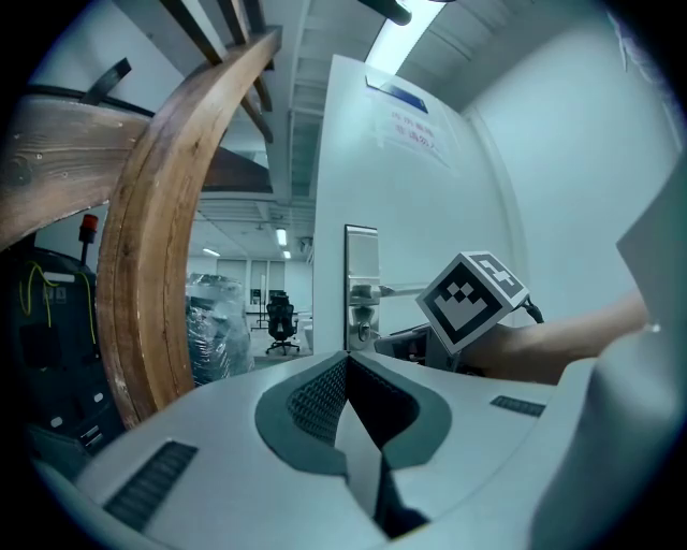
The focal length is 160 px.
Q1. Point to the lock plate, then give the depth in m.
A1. [362, 283], 0.30 m

